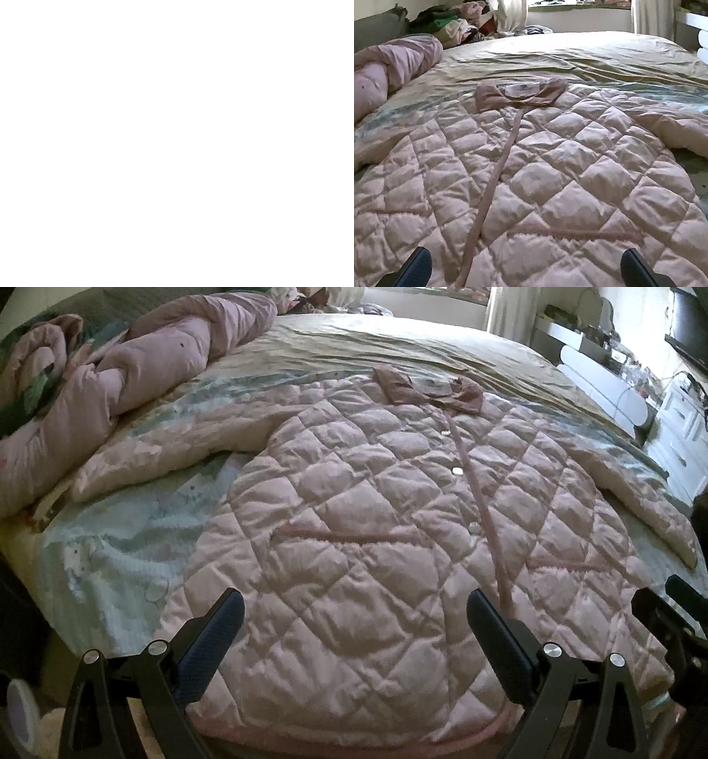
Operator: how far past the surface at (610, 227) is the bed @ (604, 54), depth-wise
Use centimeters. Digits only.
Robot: 69.4
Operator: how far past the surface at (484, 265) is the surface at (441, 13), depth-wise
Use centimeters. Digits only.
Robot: 158.5
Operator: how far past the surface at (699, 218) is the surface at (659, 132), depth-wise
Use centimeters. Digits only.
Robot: 14.6
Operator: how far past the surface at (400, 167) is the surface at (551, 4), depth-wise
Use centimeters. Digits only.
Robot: 211.8
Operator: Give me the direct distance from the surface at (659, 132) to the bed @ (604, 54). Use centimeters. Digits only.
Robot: 68.0
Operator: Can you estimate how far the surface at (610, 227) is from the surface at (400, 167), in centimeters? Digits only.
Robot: 35.2
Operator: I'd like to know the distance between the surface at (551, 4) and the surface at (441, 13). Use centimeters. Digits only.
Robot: 134.6
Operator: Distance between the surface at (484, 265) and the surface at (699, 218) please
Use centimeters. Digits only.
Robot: 22.8
